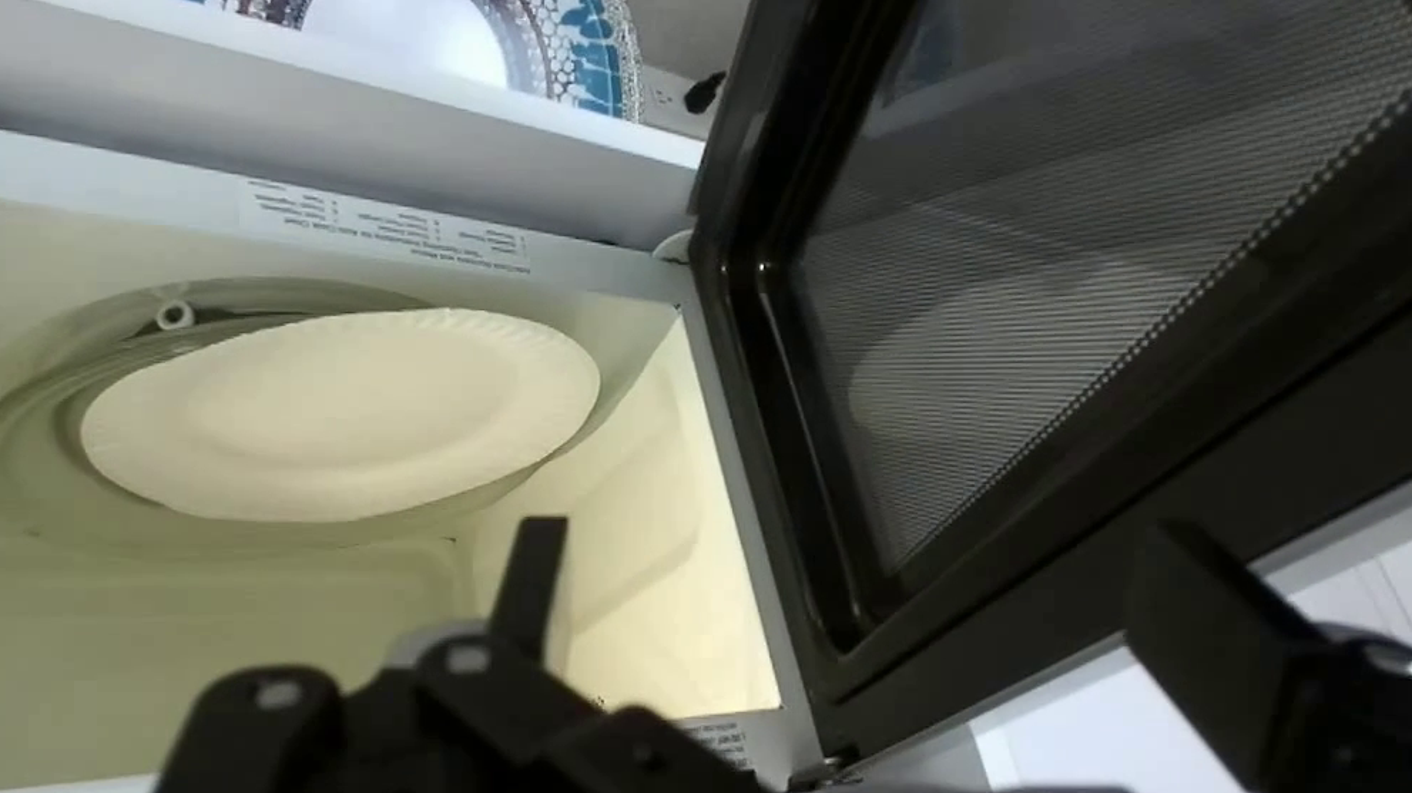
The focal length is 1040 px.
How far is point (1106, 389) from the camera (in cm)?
27.3
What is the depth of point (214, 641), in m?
0.62
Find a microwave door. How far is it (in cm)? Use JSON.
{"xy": [1099, 215], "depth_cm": 27.3}
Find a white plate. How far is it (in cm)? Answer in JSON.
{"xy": [346, 415], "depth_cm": 49.4}
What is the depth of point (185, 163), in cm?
40.8
